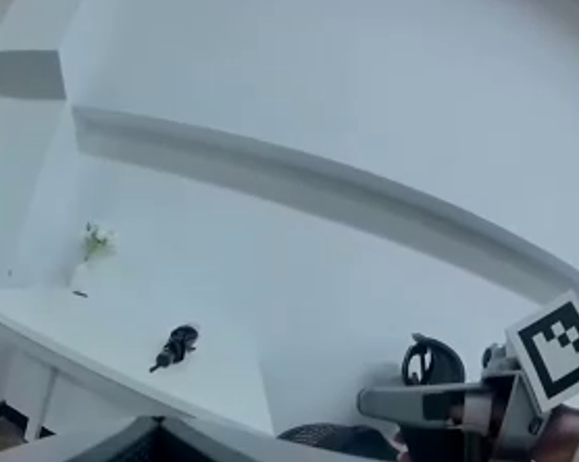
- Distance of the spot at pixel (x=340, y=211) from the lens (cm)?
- 124.8 centimeters
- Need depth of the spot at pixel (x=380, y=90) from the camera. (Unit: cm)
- 118.6 centimeters
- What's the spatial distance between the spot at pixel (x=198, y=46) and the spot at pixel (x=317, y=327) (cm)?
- 114.6 centimeters
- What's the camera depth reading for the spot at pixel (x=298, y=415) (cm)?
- 110.6 centimeters
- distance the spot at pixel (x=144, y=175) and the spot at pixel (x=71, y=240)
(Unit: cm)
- 41.2 centimeters
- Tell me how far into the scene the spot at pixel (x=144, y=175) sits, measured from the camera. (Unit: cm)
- 115.3 centimeters
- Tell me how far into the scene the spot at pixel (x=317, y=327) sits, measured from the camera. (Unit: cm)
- 116.7 centimeters
